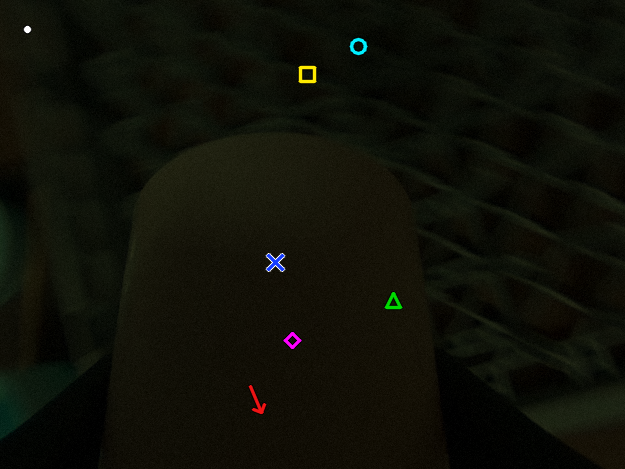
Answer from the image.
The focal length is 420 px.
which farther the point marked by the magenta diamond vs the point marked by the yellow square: The point marked by the yellow square
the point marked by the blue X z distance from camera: 0.072 m
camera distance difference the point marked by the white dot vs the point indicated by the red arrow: 0.238 m
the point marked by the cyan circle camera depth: 0.338 m
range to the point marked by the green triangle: 0.079 m
